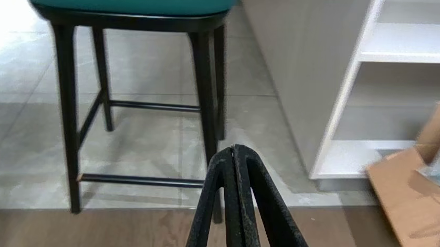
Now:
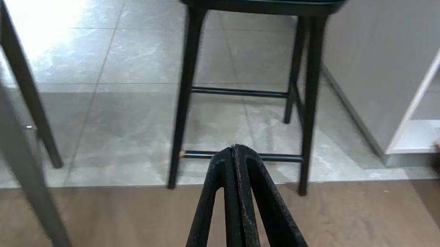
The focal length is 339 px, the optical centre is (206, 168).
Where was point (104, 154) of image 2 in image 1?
[14, 172]
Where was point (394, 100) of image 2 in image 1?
[316, 121]
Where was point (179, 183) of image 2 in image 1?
[85, 207]
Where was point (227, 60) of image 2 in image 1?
[176, 69]
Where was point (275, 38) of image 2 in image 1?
[234, 44]
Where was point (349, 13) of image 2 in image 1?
[287, 23]
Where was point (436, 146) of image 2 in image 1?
[365, 171]
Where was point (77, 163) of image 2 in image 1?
out of view
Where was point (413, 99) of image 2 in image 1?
[329, 122]
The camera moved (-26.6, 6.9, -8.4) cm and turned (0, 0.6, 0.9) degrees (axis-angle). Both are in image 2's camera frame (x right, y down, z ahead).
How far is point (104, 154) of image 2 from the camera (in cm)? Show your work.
Same point in image 1: (14, 172)
Lens distortion: small
Without the rotation = (14, 172) rotated by (0, -0.6, -0.9) degrees = (9, 175)
Shift in x = 9 - 104 = -95 px
Pixels from centre = 9 - 206 = -197 px
Depth = (focal length × move right - pixels from centre × move ahead) / shift = (339 × (-26.6) - (-197) × (-8.4)) / (-95) = (-9017.4 - 1654.8) / (-95) = -10672.2 / (-95) = 112.3 cm
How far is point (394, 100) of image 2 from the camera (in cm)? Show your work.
Same point in image 1: (316, 121)
Lens distortion: small
Without the rotation = (316, 121) rotated by (0, -0.6, -0.9) degrees = (311, 119)
Shift in x = 311 - 394 = -83 px
Pixels from centre = 311 - 206 = 105 px
Depth = (focal length × move right - pixels from centre × move ahead) / shift = (339 × (-26.6) - 105 × (-8.4)) / (-83) = (-9017.4 - (-882)) / (-83) = -8135.4 / (-83) = 98.0 cm
